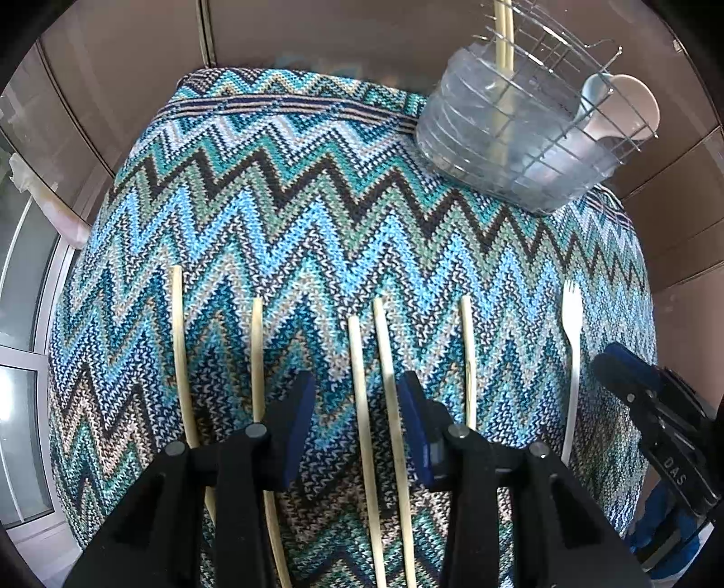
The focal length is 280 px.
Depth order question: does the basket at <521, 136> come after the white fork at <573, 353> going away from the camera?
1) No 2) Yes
1) No
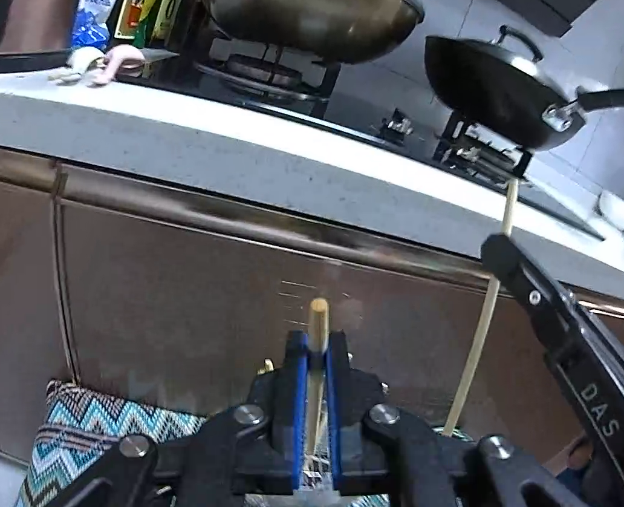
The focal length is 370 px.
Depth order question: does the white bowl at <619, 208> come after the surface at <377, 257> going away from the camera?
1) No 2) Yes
2) Yes
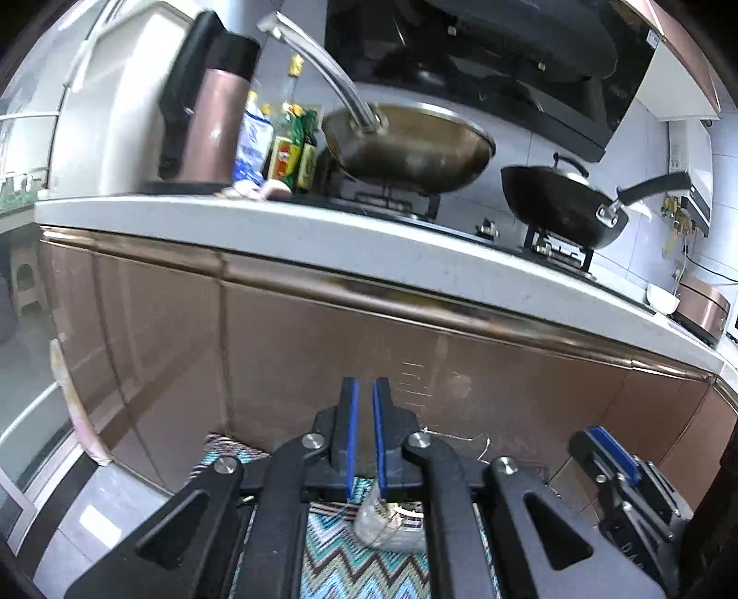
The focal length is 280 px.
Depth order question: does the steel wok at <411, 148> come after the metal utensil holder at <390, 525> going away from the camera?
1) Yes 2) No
1) Yes
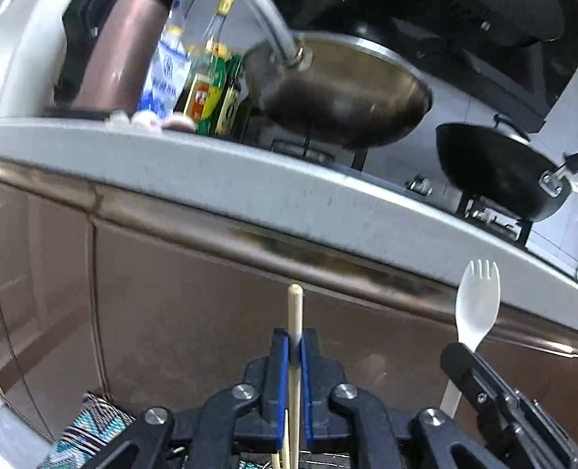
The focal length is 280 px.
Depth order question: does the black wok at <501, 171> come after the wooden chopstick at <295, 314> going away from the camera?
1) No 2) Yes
2) Yes
